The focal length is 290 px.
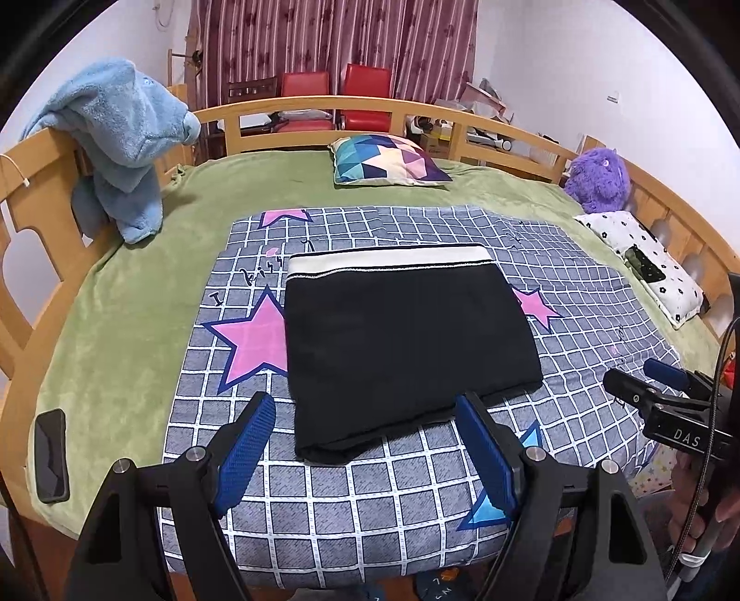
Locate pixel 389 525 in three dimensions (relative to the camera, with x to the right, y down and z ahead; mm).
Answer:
(23, 196, 221)

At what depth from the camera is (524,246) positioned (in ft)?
2.061

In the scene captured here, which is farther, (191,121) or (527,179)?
(527,179)

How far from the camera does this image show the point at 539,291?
19.97 inches

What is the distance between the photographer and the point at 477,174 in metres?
0.977

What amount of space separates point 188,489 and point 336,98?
3.757 ft

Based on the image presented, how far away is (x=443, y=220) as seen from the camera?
0.648m

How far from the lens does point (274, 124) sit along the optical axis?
57.29 inches

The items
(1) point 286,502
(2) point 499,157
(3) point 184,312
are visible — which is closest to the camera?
(1) point 286,502

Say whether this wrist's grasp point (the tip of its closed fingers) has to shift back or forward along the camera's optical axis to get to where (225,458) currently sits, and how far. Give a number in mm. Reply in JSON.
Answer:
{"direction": "back", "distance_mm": 61}

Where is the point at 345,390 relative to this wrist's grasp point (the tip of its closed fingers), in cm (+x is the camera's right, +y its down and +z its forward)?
(-2.1, 3.8, 15.8)

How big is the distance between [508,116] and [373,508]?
2570 millimetres

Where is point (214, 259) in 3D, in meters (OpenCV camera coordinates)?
(-0.291, -0.119, 0.486)

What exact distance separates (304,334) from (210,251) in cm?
32.1

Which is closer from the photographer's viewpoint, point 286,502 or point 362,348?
point 286,502

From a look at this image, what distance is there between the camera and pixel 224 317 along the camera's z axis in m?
0.384

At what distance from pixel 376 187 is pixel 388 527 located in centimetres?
80.1

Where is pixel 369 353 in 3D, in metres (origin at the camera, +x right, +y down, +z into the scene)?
(0.004, 0.038, 0.324)

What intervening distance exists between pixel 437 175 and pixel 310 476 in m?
0.863

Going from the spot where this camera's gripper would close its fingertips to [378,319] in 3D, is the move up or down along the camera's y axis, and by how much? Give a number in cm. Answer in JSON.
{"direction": "up", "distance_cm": 3.6}

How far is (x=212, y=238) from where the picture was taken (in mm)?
534

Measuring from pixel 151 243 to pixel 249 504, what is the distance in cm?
60.5

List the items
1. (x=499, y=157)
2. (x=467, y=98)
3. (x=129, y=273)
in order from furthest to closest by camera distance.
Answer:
1. (x=467, y=98)
2. (x=499, y=157)
3. (x=129, y=273)

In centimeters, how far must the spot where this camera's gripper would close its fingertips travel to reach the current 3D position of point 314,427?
15.1

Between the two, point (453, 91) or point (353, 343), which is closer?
point (353, 343)

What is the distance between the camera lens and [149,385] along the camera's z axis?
293 millimetres

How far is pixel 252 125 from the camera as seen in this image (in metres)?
1.409
